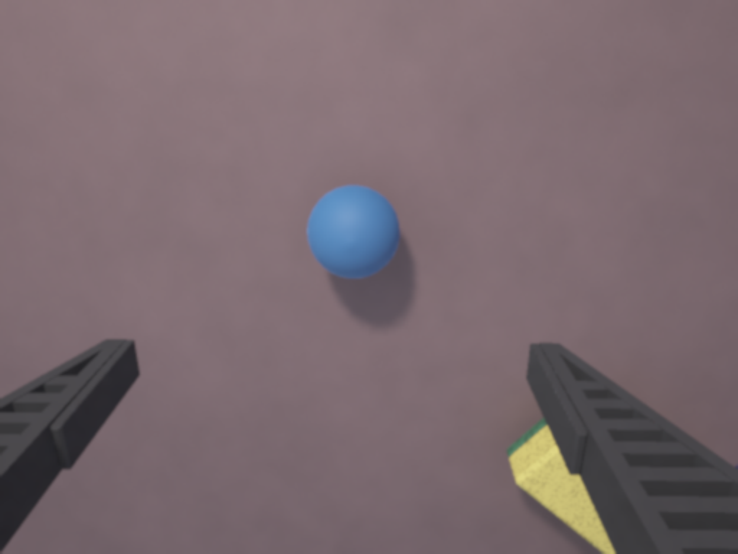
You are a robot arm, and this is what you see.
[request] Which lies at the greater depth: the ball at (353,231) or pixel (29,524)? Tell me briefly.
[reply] Pixel (29,524) sits farther back.
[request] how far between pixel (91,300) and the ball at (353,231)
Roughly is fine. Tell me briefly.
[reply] My estimate is 147 millimetres.
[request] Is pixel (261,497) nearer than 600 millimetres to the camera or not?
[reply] yes
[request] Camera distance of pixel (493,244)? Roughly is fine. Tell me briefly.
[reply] Approximately 266 millimetres.
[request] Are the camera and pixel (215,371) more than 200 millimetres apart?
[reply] yes
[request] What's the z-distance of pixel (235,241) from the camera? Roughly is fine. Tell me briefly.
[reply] 271 millimetres from the camera.
